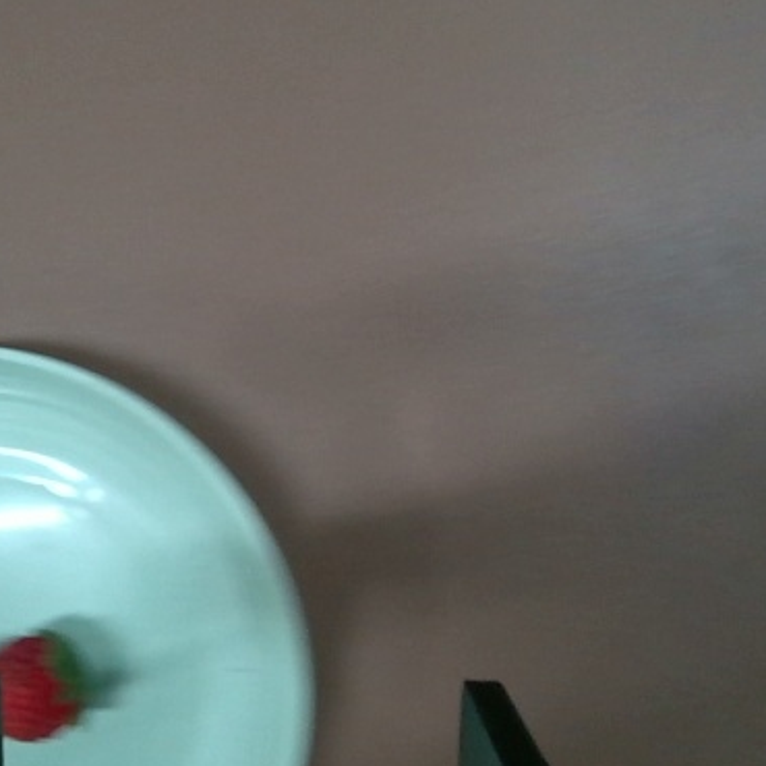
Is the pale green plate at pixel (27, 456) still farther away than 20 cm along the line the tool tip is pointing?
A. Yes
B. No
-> B
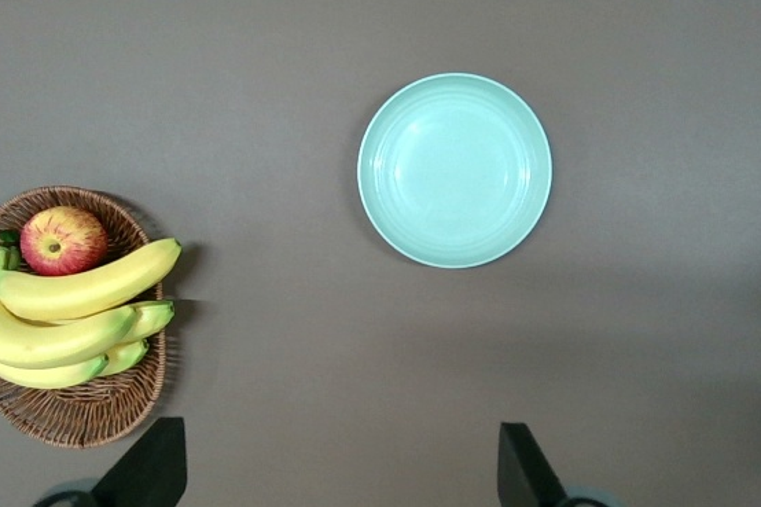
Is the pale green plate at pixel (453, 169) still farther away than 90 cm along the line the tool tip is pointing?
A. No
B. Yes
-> A
